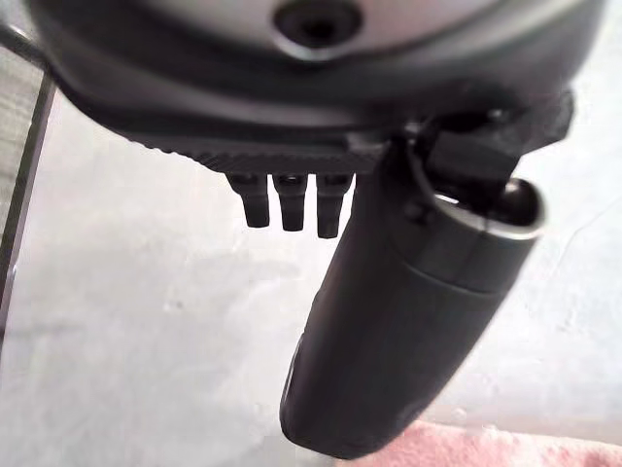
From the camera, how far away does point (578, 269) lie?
0.206m

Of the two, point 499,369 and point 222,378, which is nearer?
point 499,369

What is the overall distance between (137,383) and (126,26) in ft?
1.300

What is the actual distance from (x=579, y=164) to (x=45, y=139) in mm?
728

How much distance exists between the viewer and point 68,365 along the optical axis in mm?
394

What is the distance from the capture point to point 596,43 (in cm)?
22.2

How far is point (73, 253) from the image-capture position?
427 millimetres

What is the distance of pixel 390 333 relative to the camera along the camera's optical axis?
0.207 feet

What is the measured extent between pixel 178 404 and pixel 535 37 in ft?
1.255

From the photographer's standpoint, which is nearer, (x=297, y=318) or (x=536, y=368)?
(x=536, y=368)

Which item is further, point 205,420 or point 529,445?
point 205,420

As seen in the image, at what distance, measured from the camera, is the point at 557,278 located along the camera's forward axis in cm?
20.9

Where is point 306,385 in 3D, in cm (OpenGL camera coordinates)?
(-0.2, -5.0, -10.3)

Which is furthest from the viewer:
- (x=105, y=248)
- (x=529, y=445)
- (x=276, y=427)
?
(x=105, y=248)

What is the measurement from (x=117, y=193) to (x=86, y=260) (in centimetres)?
10.4

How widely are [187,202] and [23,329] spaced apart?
0.352 metres

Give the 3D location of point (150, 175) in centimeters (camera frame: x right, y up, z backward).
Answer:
(-21.3, 9.0, -39.0)

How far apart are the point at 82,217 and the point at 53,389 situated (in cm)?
24.1

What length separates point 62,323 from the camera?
16.24 inches

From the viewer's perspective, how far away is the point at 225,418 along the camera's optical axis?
291 millimetres

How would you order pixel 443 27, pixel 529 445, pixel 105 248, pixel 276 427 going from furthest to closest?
pixel 105 248 → pixel 276 427 → pixel 529 445 → pixel 443 27

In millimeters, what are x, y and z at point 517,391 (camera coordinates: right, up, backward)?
(145, -104, -207)

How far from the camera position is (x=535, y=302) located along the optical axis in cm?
21.2
